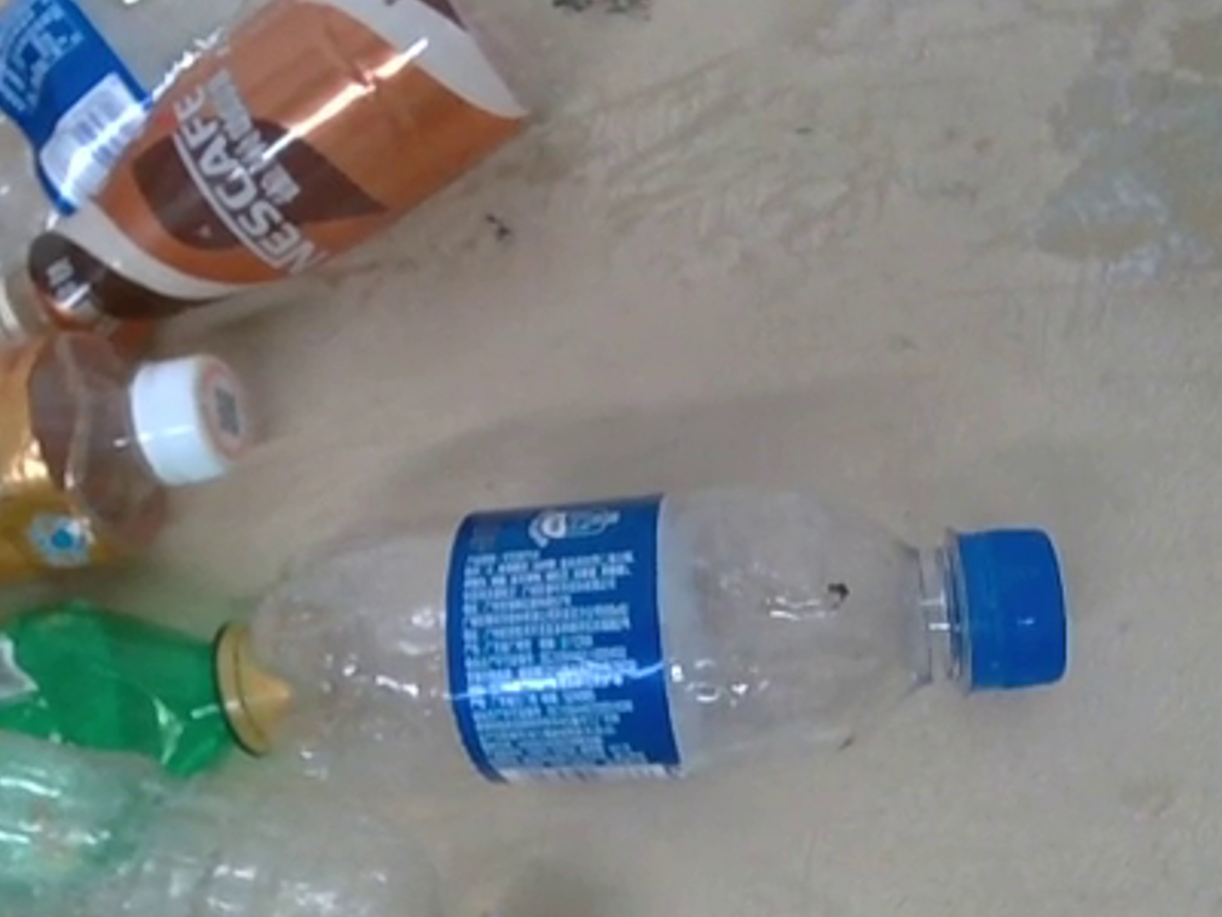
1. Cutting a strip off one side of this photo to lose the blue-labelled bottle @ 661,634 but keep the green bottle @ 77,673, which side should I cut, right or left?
right
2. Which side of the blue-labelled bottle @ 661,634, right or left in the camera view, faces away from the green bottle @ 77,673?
right
